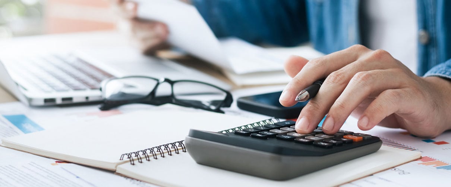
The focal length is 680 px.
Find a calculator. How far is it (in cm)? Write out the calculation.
Location: (277, 150)
Endpoints: (187, 150), (379, 147)
Apparent size = √((379 - 187)² + (150 - 147)²) = 192 px
Physical size ≈ 15.2 cm
Distance = focal length · physical size / apparent size = 680 · 15.2 / 192 = 53.8 cm
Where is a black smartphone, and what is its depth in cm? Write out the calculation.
Location: (270, 105)
Endpoints: (237, 101), (300, 110)
Apparent size = √((300 - 237)² + (110 - 101)²) = 64 px
Physical size ≈ 7.1 cm
Distance = focal length · physical size / apparent size = 680 · 7.1 / 64 = 75.4 cm
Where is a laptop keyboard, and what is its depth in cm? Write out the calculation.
Location: (59, 73)
Endpoints: (8, 67), (111, 77)
Apparent size = √((111 - 8)² + (77 - 67)²) = 103 px
Physical size ≈ 13.9 cm
Distance = focal length · physical size / apparent size = 680 · 13.9 / 103 = 91.8 cm
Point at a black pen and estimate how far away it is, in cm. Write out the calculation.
Location: (309, 91)
Endpoints: (296, 101), (324, 79)
Apparent size = √((324 - 296)² + (101 - 79)²) = 36 px
Physical size ≈ 3.3 cm
Distance = focal length · physical size / apparent size = 680 · 3.3 / 36 = 62.3 cm
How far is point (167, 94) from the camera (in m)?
0.81
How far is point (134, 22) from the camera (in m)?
1.14
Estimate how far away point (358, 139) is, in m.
0.57
